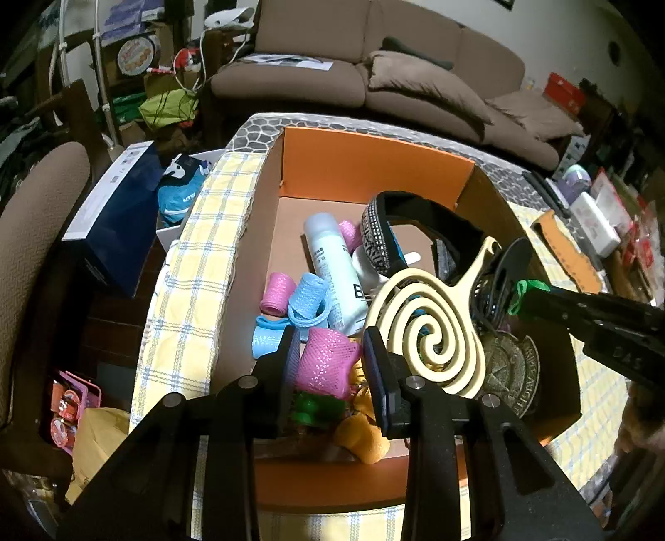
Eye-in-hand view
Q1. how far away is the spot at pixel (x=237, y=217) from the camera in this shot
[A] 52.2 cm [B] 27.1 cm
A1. B

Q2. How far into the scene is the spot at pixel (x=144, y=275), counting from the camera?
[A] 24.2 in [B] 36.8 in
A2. A

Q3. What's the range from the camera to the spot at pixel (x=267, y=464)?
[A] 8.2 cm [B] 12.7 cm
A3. B

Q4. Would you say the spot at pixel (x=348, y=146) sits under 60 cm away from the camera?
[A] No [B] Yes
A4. B

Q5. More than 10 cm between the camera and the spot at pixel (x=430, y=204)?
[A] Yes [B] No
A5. A

